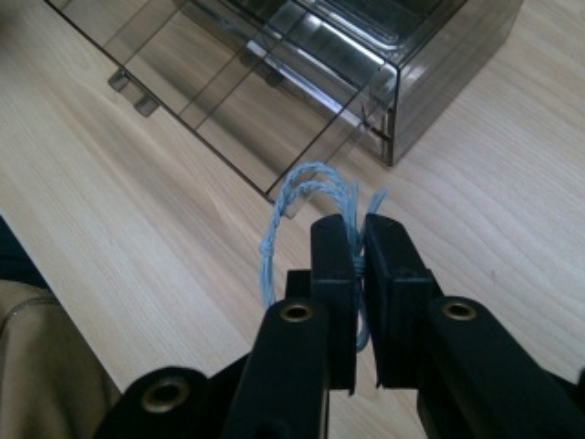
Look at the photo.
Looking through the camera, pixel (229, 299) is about 10.5 inches away.
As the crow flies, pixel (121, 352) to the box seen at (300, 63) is 9.6 inches.
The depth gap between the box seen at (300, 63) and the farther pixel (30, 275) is 3.7 inches.
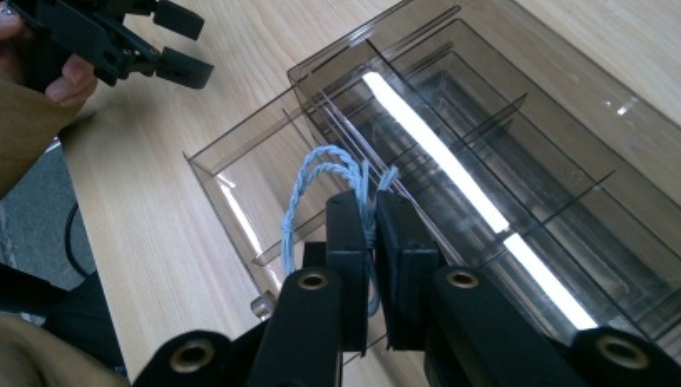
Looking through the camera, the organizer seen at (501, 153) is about 11.2 inches away.
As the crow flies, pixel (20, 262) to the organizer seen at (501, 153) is 54.4 inches.
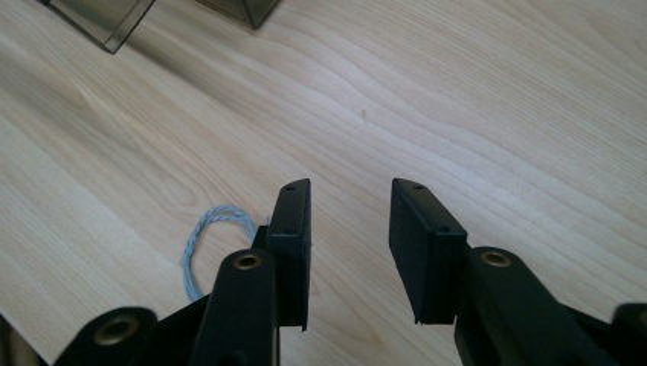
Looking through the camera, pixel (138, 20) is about 6.2 inches away.
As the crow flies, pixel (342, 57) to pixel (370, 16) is 1.4 inches.
